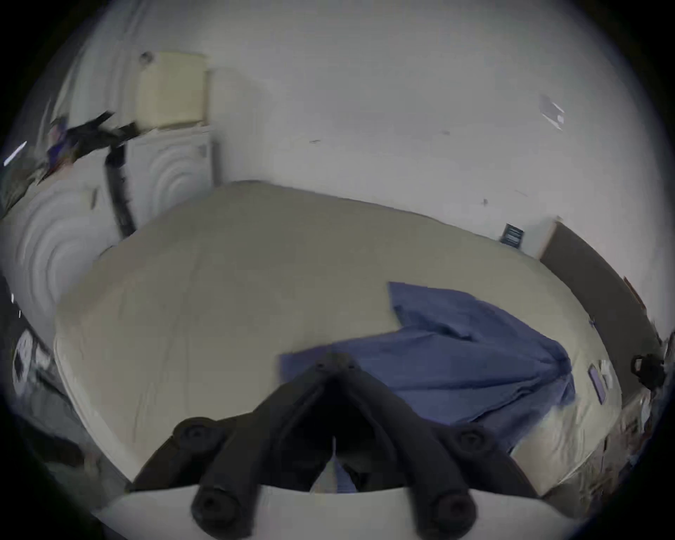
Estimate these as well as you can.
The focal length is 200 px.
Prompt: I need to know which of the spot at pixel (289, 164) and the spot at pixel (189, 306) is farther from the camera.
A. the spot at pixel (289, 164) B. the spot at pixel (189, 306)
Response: A

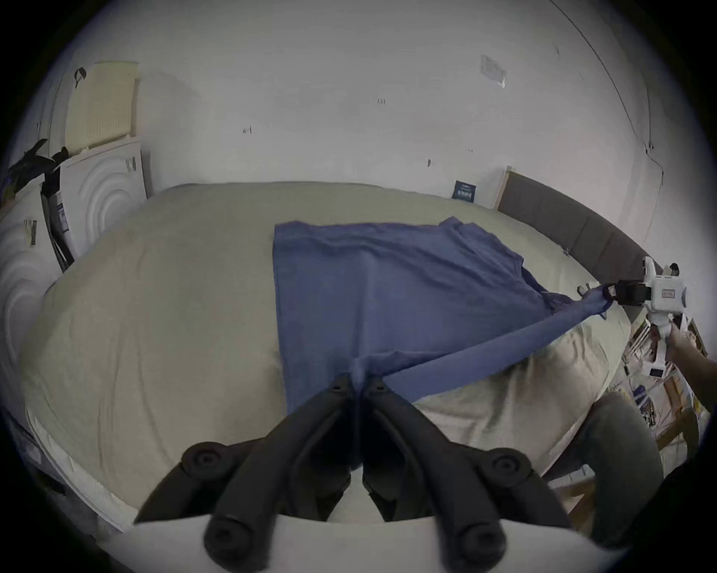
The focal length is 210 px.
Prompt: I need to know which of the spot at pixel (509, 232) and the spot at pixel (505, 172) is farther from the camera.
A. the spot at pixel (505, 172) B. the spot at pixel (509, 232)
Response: A

